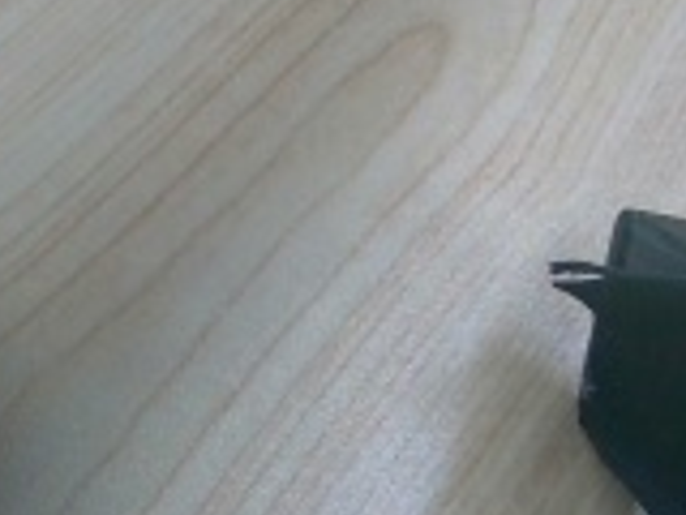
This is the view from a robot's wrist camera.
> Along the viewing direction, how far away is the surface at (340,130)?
around 12.0 cm
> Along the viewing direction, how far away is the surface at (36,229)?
around 10.6 cm
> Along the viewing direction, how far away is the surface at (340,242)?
around 11.3 cm
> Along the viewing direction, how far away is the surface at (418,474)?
around 10.3 cm
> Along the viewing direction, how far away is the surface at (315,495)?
around 10.0 cm
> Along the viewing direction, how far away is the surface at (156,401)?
around 10.0 cm
